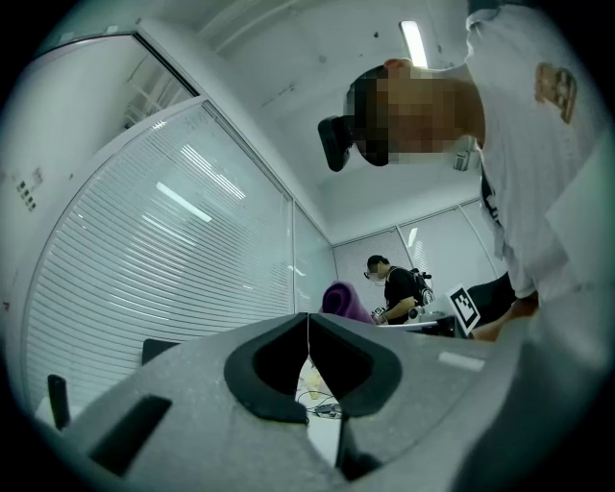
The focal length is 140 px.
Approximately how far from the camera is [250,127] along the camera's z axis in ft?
3.67

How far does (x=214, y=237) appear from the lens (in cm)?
62.3

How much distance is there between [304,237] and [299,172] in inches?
46.77

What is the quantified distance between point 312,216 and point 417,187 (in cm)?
189.6

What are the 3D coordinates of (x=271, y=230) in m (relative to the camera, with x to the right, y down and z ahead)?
(-0.277, -0.117, 1.081)

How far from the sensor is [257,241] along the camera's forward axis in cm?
89.6

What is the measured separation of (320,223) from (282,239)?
1213 mm

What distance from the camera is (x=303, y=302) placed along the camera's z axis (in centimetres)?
114.6

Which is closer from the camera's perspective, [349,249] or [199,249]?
[199,249]

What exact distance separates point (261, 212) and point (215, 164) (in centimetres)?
45.0

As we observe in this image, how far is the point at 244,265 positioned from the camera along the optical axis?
0.75 meters

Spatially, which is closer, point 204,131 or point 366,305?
point 204,131

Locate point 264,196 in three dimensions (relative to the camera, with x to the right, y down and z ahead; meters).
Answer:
(-0.353, -0.402, 1.128)

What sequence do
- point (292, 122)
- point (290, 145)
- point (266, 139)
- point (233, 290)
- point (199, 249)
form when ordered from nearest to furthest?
point (199, 249), point (233, 290), point (266, 139), point (292, 122), point (290, 145)

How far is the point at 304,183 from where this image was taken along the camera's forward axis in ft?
7.05

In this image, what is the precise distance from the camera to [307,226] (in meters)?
1.73

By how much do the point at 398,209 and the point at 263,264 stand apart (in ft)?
7.34

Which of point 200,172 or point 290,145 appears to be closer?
point 200,172

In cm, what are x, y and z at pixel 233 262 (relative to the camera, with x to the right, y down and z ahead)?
(-37.5, 8.8, 68.7)

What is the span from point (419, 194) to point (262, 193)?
242.5cm

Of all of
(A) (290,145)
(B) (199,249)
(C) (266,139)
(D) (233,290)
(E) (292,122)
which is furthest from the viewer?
(A) (290,145)

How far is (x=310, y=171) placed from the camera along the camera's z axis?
8.654ft

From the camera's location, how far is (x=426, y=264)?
1.66 meters
